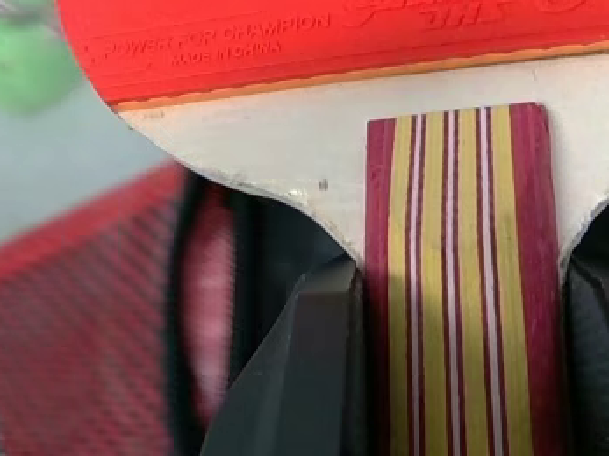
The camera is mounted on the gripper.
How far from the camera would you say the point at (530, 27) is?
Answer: The camera sees the point at (530, 27) at a depth of 9.9 cm.
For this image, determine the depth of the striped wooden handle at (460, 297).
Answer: Measured from the camera, the striped wooden handle at (460, 297) is 8.0 cm away.
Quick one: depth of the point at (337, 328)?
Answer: The point at (337, 328) lies at roughly 7.1 cm from the camera.
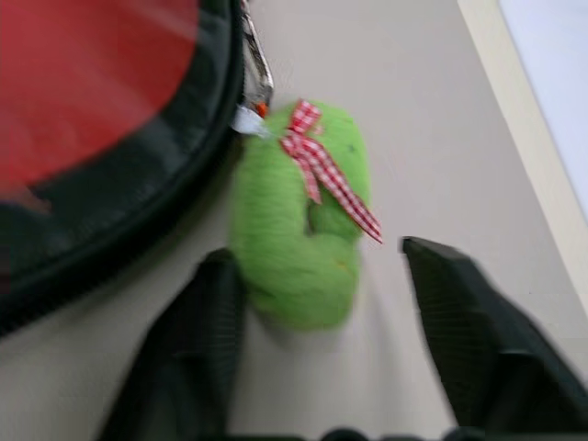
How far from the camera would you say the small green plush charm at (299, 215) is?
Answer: The camera sees the small green plush charm at (299, 215) at a depth of 9.3 cm.
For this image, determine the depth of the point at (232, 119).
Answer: Measured from the camera, the point at (232, 119) is 11.1 cm away.
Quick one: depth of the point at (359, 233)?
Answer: The point at (359, 233) lies at roughly 11.4 cm from the camera.
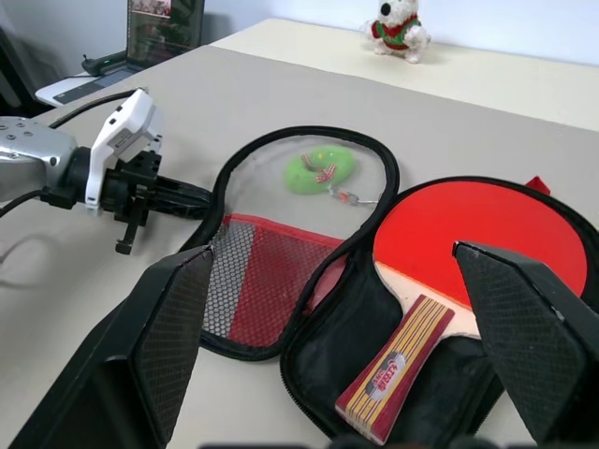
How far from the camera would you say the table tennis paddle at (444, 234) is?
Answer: The camera sees the table tennis paddle at (444, 234) at a depth of 30.8 cm.
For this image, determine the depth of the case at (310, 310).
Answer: Measured from the camera, the case at (310, 310) is 27.0 cm away.
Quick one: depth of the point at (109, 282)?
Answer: The point at (109, 282) lies at roughly 31.6 cm from the camera.
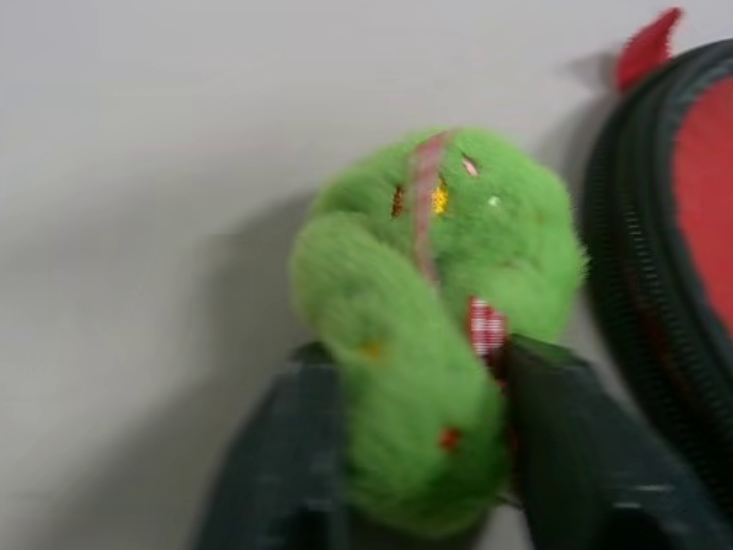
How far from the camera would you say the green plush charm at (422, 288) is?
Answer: The camera sees the green plush charm at (422, 288) at a depth of 9.1 cm.
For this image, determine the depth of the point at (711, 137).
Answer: Measured from the camera, the point at (711, 137) is 14.6 cm away.
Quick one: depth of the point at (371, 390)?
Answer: The point at (371, 390) lies at roughly 8.2 cm from the camera.
